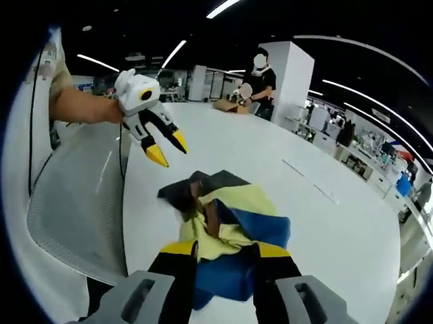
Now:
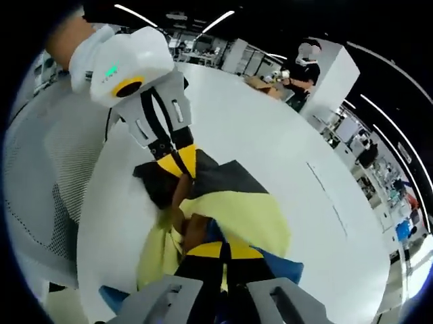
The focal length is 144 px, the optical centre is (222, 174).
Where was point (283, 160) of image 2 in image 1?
[260, 163]
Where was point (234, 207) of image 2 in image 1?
[231, 194]
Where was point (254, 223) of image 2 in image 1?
[246, 201]
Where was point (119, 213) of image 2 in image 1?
[156, 222]
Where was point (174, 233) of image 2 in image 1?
[200, 215]
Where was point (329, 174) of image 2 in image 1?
[306, 162]
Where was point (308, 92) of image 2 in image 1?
[271, 98]
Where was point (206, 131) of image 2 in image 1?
[196, 158]
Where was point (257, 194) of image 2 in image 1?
[244, 185]
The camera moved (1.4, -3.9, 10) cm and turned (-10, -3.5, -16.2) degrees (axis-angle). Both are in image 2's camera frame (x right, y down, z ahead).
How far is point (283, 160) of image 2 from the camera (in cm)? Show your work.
Match in image 1: (260, 163)
Lens distortion: too large to triangulate
Estimated depth ≈ 37.2 cm
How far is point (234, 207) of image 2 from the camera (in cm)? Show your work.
Match in image 1: (231, 194)
Lens distortion: small
Corrected for the turn = (231, 194) rotated by (10, 3.5, 16.2) degrees = (237, 172)
Shift in y = 172 - 207 = -35 px
Pixels from centre = 172 - 174 = -2 px
Depth = (focal length × move down - pixels from centre × move ahead) / shift = (144 × (-3.9) - (-2) × 10) / (-35) = (-561.6 - (-20)) / (-35) = -541.6 / (-35) = 15.5 cm
